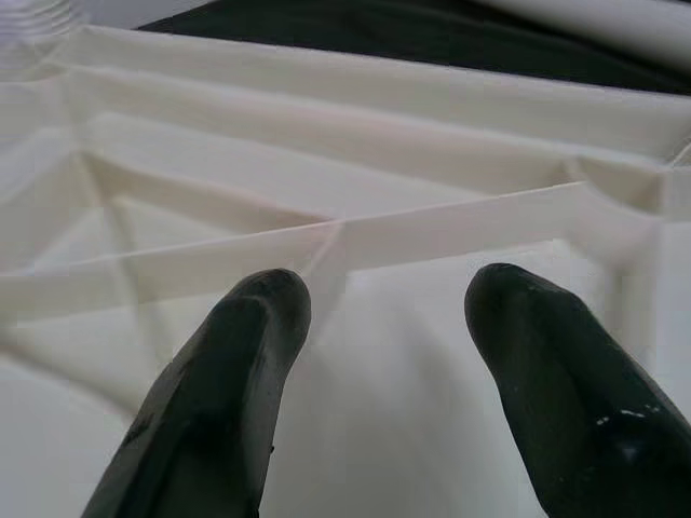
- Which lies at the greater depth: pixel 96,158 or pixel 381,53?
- pixel 381,53
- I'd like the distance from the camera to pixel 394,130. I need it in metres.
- 0.224 m
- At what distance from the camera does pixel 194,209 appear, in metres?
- 0.211 m
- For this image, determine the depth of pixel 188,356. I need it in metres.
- 0.064 m
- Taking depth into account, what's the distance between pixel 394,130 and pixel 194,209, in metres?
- 0.107 m
